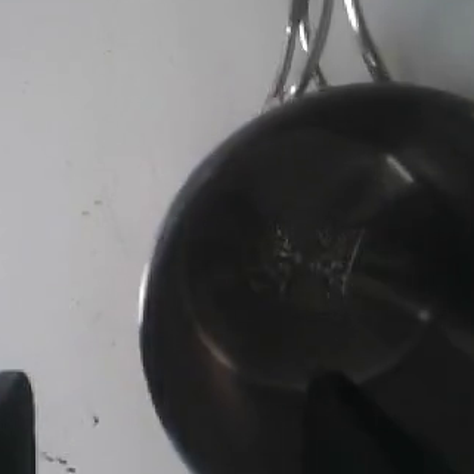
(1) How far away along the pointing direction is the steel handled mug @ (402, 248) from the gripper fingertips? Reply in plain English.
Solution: 78 millimeters.
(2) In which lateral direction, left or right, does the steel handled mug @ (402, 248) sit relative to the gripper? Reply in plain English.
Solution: Pretty sure it's right.
